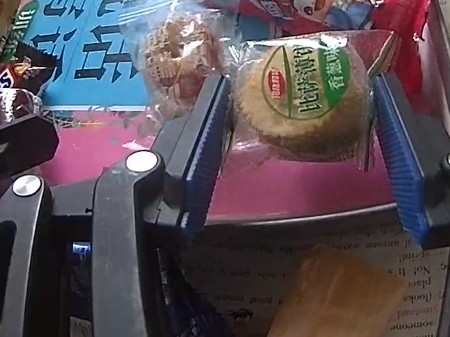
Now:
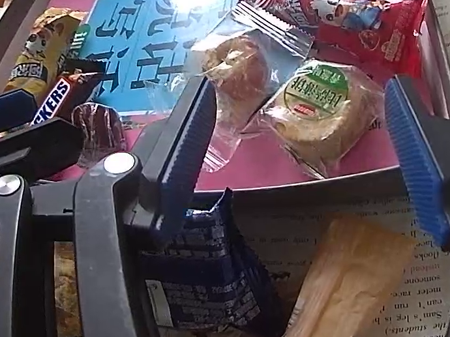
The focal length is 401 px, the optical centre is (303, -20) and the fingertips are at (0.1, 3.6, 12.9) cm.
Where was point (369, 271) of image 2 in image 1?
[349, 323]
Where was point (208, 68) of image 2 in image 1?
[160, 59]
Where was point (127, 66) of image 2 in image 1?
[73, 51]
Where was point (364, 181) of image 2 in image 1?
[347, 219]
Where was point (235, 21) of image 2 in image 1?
[195, 3]
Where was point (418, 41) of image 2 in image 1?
[419, 47]
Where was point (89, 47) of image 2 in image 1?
[35, 28]
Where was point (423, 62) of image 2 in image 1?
[423, 71]
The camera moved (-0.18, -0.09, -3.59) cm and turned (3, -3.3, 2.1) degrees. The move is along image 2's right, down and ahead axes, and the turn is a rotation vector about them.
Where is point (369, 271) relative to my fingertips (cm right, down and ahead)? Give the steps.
Same point in image 1: (349, 323)
Lens distortion: too large to triangulate
Estimated depth: about 11.2 cm
Right of the camera: about 2.3 cm
Down from the camera: about 10.2 cm
From the fingertips = (right, down, depth) - fingertips = (2.3, 10.2, 11.2) - (0.1, 3.6, 12.9) = (2.2, 6.6, -1.7) cm
Between the fingers? no
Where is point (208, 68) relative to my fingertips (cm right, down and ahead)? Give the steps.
Same point in image 1: (160, 59)
Lens distortion: too large to triangulate
Estimated depth: about 17.5 cm
Right of the camera: about -4.3 cm
Down from the camera: about 4.0 cm
From the fingertips = (right, down, depth) - fingertips = (-4.3, 4.0, 17.5) - (0.1, 3.6, 12.9) = (-4.4, 0.4, 4.6) cm
Between the fingers? no
